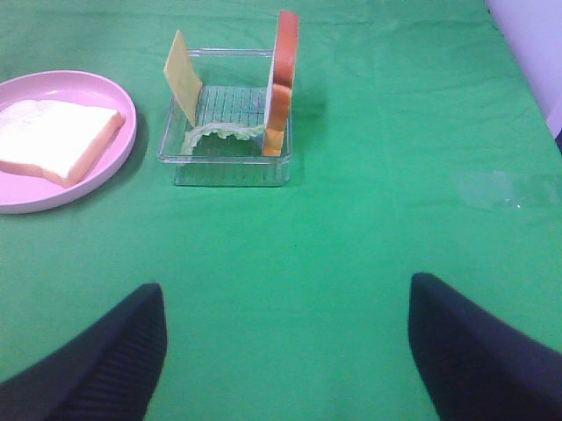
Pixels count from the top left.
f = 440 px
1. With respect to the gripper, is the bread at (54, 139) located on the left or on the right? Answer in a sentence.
The bread at (54, 139) is positioned to the gripper's left.
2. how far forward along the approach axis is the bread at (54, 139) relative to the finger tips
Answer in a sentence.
Moving straight along its axis, the tool tip reaches the level of the bread at (54, 139) after 14.1 in.
